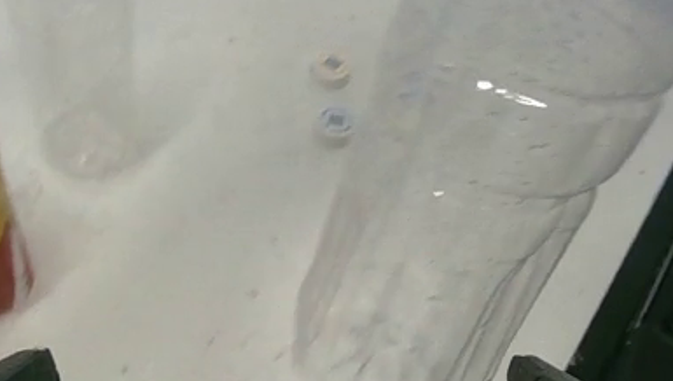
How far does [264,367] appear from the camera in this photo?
1.477 feet

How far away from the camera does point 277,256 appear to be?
19.58 inches

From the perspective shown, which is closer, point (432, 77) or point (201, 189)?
point (432, 77)

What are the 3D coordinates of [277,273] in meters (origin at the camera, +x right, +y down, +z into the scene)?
(-0.039, 0.055, 0.490)

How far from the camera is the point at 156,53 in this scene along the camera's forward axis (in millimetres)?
576

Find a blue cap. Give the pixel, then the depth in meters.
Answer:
[334, 123], 0.572 meters

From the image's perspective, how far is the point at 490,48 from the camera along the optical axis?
0.486ft

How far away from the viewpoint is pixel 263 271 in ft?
1.60

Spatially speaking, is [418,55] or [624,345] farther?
[624,345]

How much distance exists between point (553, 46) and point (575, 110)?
0.56 inches

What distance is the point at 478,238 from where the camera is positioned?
0.17 meters

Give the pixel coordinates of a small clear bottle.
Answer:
(72,28)

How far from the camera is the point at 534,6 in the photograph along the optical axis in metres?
0.14

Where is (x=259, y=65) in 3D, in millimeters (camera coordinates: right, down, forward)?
(-59, -94, 592)

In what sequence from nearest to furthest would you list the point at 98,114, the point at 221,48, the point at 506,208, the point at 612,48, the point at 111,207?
the point at 612,48 → the point at 506,208 → the point at 98,114 → the point at 111,207 → the point at 221,48

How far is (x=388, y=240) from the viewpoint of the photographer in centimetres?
17.9

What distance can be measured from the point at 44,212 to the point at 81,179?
3.5cm

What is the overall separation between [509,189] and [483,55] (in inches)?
1.19

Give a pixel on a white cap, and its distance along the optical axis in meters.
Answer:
(331, 69), 0.603 meters

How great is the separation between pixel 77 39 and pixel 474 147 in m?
0.30
